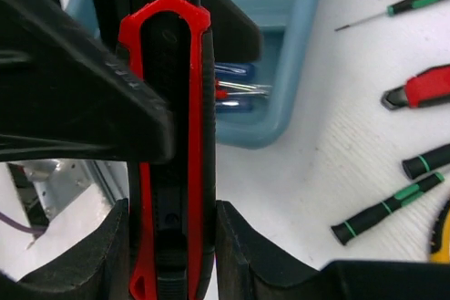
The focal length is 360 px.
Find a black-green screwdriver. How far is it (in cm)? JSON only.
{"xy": [395, 8], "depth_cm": 34.2}
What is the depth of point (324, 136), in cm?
35.0
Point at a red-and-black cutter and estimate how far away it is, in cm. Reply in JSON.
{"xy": [165, 46], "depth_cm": 10.8}
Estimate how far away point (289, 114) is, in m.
0.282
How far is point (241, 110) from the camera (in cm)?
38.2
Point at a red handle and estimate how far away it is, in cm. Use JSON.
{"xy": [440, 84], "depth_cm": 30.1}
